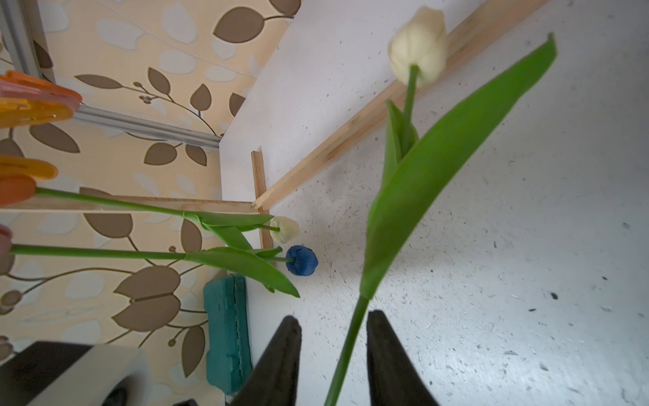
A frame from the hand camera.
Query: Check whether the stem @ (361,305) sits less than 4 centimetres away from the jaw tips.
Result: Yep.
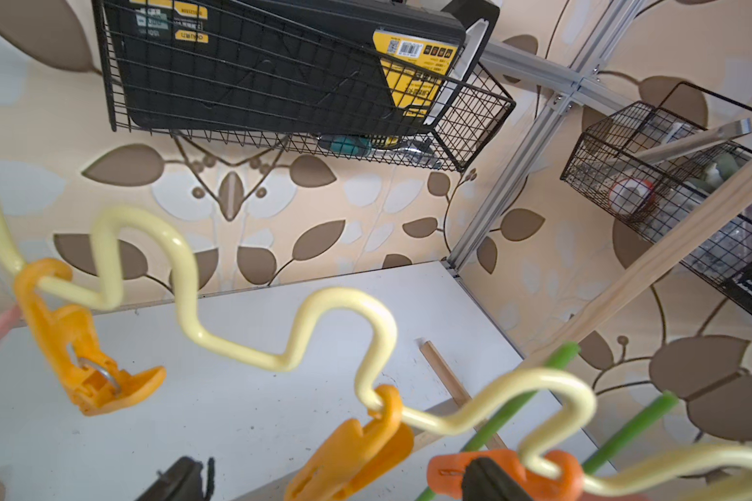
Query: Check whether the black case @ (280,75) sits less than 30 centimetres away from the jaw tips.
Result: Yep.
